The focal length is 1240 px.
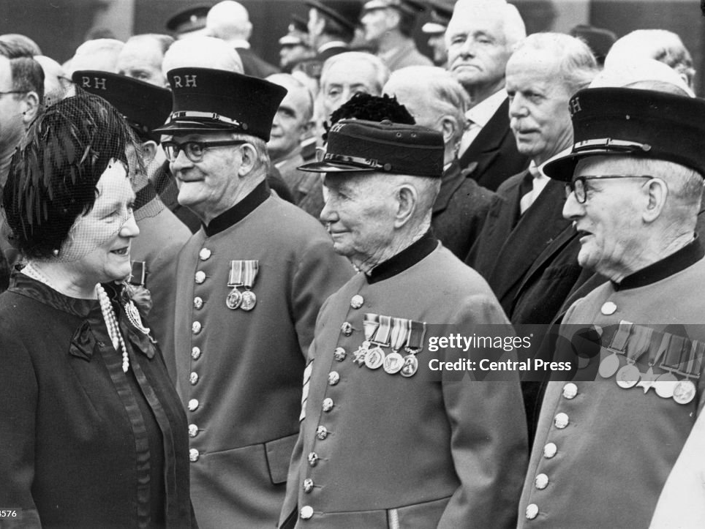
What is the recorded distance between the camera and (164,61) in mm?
6939

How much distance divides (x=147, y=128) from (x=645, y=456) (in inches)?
147

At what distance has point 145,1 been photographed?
1071 cm

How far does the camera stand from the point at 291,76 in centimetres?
847

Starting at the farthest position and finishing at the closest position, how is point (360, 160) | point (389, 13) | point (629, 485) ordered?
point (389, 13) > point (360, 160) > point (629, 485)

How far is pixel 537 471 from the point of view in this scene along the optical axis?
385 cm

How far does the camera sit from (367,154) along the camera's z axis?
14.3ft

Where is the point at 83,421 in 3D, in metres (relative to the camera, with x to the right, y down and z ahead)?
(-0.75, 0.44, 3.48)

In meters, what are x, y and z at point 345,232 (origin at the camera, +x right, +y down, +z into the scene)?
(-0.02, -0.11, 4.41)

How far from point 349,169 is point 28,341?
4.52 ft

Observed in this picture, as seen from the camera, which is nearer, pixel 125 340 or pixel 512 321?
pixel 125 340

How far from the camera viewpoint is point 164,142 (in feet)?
17.4

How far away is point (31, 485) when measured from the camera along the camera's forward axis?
339 cm

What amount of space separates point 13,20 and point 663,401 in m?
4.91

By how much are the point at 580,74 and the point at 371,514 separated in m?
2.54

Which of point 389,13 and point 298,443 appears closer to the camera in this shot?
point 298,443

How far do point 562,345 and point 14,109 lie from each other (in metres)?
3.85

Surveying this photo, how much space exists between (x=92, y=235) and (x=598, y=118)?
1.64m

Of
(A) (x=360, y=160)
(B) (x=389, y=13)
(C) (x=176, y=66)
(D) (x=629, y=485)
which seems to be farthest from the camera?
(B) (x=389, y=13)

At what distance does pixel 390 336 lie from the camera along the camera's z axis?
167 inches

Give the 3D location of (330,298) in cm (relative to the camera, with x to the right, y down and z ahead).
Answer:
(-8, 12, 459)

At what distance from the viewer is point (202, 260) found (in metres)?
5.30

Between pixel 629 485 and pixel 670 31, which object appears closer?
pixel 629 485
